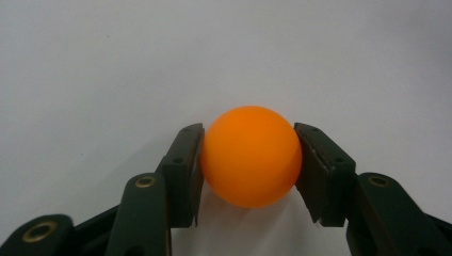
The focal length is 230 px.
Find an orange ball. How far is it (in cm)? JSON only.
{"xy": [252, 146], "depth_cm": 6.7}
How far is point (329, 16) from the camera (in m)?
0.205
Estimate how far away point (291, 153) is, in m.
0.074
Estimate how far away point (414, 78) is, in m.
0.177
